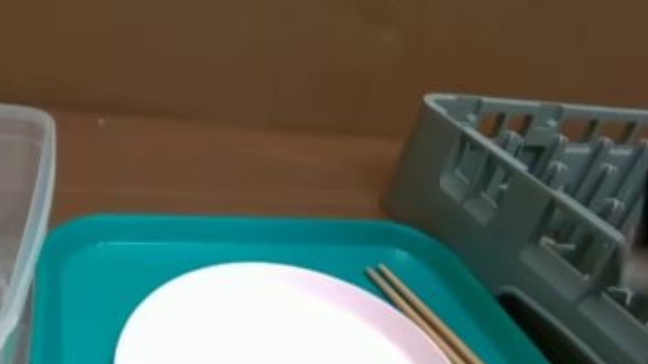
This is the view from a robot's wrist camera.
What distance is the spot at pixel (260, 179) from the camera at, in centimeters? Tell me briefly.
Depth: 53.8 cm.
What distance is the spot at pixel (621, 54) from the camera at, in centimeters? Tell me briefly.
Depth: 74.8 cm.
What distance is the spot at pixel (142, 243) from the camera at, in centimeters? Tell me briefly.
Depth: 40.1 cm.
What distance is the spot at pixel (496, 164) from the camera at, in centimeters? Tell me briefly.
Depth: 45.1 cm.
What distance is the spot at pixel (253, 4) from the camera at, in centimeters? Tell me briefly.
Depth: 57.7 cm.
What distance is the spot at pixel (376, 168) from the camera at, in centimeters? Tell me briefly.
Depth: 62.2 cm.
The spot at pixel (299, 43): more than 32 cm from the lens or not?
Yes.
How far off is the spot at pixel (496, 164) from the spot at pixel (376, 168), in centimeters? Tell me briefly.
18.5 cm or so.
